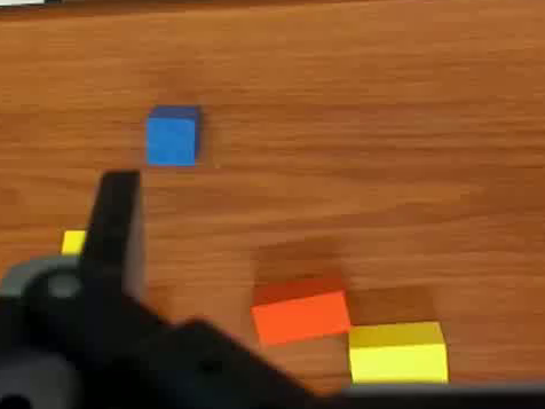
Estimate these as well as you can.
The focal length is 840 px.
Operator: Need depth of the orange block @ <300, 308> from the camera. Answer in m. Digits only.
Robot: 0.542
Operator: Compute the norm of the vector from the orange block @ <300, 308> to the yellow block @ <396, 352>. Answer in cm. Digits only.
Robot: 6.7
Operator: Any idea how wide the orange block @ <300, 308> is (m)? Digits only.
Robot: 0.037
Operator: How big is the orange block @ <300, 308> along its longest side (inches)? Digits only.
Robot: 2.4
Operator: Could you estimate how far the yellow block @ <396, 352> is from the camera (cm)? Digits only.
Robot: 53.9
